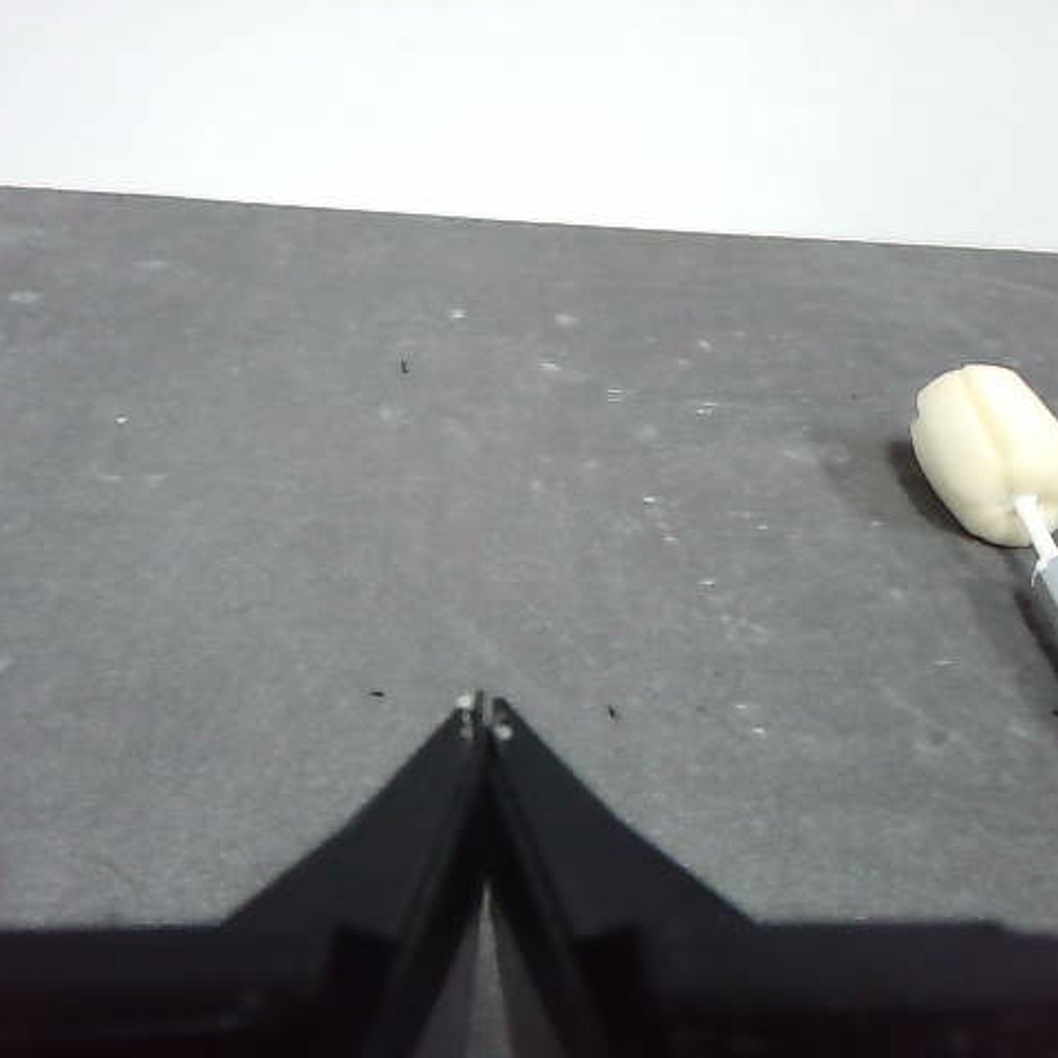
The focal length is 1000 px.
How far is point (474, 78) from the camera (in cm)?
67.3
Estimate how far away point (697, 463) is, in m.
0.445
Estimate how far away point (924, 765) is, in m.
0.297
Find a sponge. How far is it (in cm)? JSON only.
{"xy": [988, 441], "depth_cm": 39.3}
